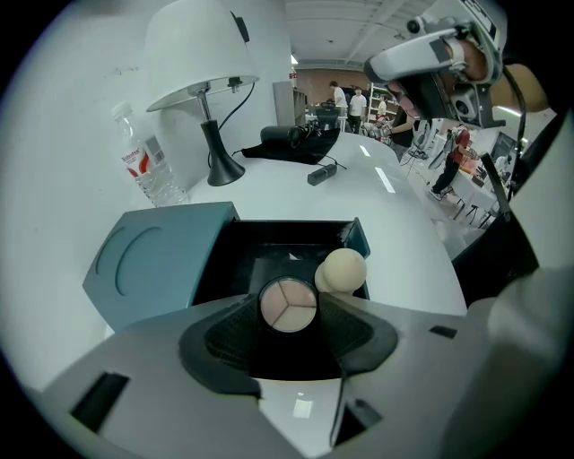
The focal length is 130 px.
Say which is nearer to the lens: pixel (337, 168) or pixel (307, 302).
pixel (307, 302)
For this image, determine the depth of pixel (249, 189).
0.263 metres
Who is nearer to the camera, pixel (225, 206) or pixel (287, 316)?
pixel (287, 316)
